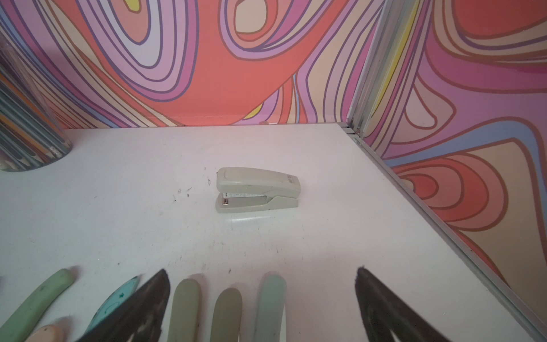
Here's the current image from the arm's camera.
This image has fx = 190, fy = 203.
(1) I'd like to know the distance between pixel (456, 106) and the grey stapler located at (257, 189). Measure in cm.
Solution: roughly 28.4 cm
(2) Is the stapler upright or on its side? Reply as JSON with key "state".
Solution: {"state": "upright"}
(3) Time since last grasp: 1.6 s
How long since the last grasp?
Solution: 1.6 s
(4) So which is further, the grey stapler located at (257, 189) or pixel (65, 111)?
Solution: pixel (65, 111)
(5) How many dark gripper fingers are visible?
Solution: Two dark gripper fingers are visible.
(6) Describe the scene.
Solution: A pale grey stapler sits on a white surface, with several rounded, mostly green objects along the near edge and a container of thin sticks at the left. Behind and to the right are panels with a colourful swirling pattern in red, pink, purple and cream. Two dark gripper fingers show at the bottom.
